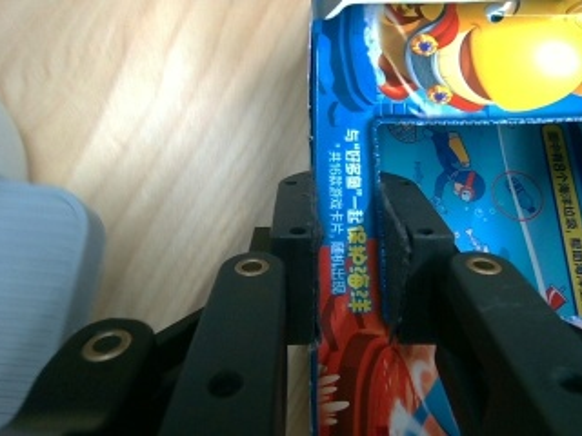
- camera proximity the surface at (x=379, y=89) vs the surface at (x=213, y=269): The surface at (x=379, y=89)
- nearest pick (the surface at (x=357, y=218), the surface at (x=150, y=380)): The surface at (x=150, y=380)
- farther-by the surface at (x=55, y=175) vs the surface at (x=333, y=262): 2 inches
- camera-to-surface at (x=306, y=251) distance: 3 inches
